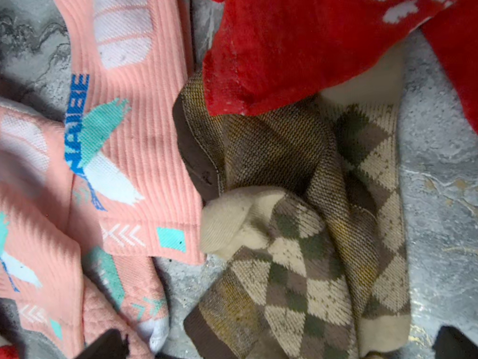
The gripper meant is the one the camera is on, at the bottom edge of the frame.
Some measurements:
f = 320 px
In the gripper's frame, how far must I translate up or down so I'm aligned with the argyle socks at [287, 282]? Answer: Down 4.1cm
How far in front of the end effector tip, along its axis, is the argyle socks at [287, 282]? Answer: Approx. 6.6cm
